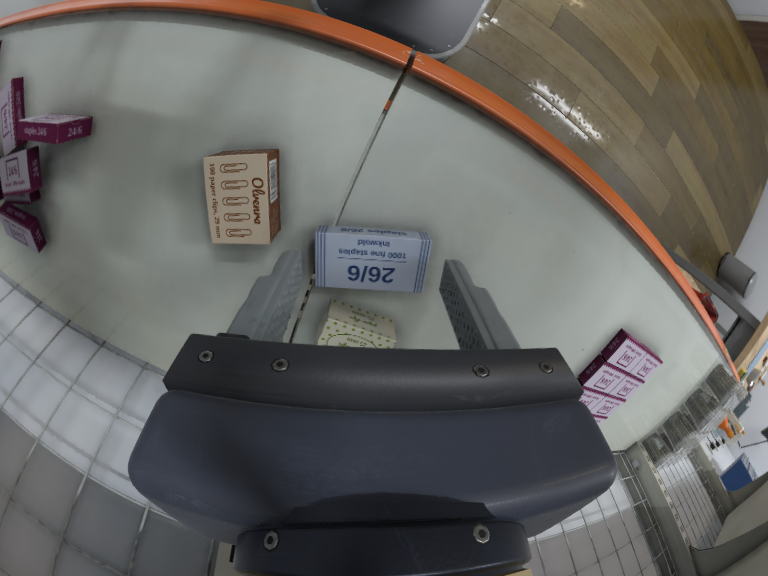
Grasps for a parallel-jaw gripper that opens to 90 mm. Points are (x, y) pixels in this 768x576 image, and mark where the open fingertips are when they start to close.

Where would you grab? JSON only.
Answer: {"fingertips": [[368, 295], [376, 209]]}

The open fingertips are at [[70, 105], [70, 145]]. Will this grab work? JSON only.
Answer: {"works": true}

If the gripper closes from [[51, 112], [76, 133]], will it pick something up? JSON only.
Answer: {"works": false, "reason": "too_narrow"}

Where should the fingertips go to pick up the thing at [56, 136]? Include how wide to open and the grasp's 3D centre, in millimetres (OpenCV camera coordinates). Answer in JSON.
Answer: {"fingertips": [[60, 148], [64, 100]], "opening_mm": 37, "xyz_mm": [-229, -116, 102]}

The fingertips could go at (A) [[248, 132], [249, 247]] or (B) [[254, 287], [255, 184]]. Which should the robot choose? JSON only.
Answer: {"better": "A", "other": "finger_hits_object"}

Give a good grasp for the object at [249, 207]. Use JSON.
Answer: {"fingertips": [[203, 194], [298, 192]]}

